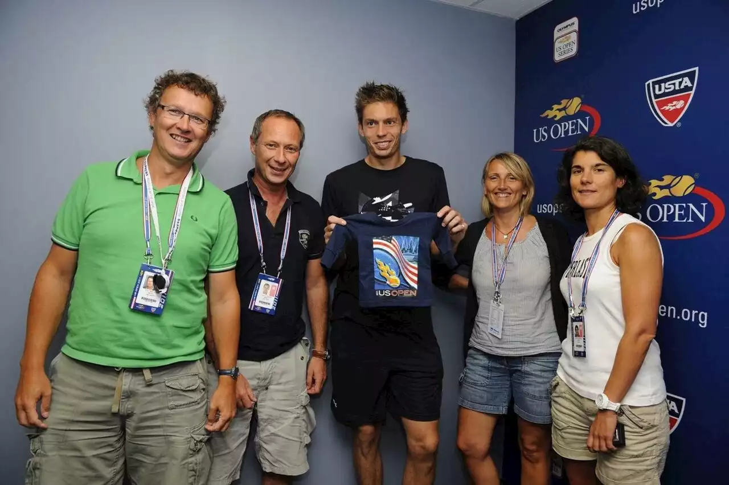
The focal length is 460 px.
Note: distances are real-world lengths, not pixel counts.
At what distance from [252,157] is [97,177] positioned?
91 centimetres

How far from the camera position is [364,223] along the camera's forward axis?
204 centimetres

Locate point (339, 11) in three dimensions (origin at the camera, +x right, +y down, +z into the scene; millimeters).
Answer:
(-139, -1293, 2566)

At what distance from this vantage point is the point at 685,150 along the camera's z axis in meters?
2.01

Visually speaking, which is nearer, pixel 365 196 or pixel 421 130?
pixel 365 196

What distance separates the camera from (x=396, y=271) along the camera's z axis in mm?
1996

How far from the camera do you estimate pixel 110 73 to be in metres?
2.15

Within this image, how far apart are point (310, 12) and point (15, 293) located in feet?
6.55

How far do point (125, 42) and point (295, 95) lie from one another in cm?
83

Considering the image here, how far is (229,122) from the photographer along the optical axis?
92.9 inches

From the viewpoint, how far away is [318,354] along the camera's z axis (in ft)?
7.61

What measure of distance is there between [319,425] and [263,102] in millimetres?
1781

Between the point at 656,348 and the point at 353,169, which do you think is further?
the point at 353,169

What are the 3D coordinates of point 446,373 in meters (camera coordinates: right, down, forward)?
(0.51, 0.81, 2.84)

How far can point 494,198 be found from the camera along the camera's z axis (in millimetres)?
2236

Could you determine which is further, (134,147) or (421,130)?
(421,130)

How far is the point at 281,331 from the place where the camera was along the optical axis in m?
2.05

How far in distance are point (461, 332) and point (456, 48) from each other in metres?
1.79

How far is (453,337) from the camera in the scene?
2.87m

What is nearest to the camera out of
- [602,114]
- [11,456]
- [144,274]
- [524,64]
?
[144,274]

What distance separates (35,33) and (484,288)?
2340mm

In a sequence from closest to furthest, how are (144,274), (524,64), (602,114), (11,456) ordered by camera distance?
(144,274) < (11,456) < (602,114) < (524,64)

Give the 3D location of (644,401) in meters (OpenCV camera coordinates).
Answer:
(1.03, 0.58, 1.68)
